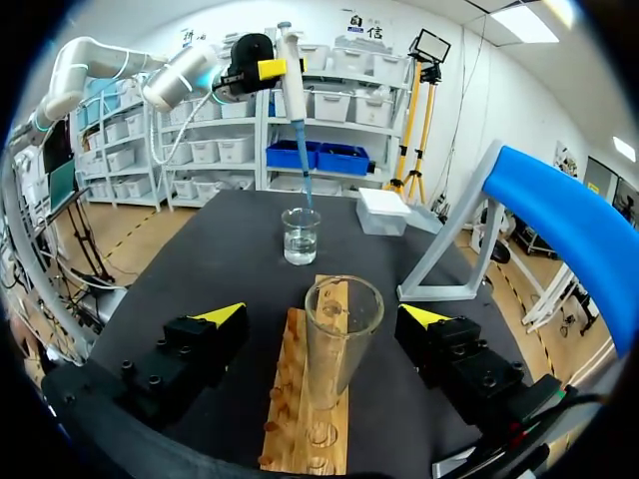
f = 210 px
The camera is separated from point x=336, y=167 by 164.8cm.
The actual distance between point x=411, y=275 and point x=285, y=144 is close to 202.9cm.
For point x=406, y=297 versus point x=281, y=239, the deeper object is point x=281, y=239.
